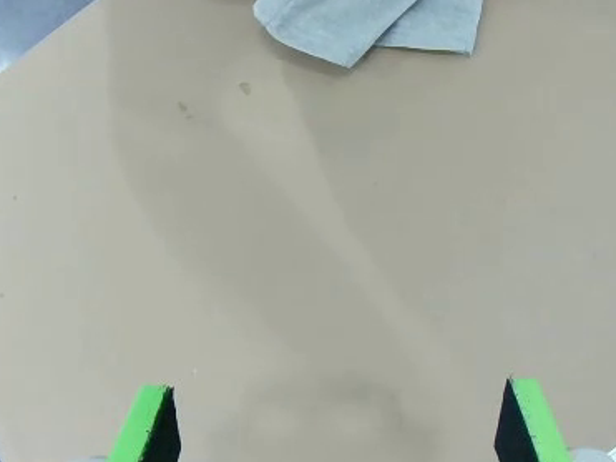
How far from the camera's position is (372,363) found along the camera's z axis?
0.426 m

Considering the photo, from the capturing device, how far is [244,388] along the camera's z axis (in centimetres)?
44.1

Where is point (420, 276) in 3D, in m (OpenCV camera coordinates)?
(0.082, 0.033, 0.431)

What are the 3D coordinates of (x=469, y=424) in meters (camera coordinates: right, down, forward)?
(0.117, 0.137, 0.404)

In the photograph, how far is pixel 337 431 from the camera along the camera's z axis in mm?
422

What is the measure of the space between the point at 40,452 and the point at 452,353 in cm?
35.3

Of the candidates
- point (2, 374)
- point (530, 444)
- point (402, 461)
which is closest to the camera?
point (530, 444)

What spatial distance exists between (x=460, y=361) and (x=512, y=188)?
0.429 feet

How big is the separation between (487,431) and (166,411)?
1.100 ft

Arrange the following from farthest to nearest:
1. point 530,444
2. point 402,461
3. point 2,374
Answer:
1. point 2,374
2. point 402,461
3. point 530,444

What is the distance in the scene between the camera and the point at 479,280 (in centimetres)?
42.2

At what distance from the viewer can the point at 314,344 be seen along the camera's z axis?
43.7 centimetres

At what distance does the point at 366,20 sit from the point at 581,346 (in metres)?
0.302

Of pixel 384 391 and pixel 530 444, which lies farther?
pixel 384 391

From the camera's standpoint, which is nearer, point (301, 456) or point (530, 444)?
point (530, 444)

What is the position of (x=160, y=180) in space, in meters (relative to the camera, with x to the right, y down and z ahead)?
(-0.122, -0.042, 0.487)

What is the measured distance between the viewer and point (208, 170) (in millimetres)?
479

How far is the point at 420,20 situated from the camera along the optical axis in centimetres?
46.4

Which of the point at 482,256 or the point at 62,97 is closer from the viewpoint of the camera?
the point at 482,256

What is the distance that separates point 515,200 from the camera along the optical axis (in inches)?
16.80

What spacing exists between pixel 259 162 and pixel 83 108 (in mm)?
183

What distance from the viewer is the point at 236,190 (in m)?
0.472

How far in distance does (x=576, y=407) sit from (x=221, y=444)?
265mm
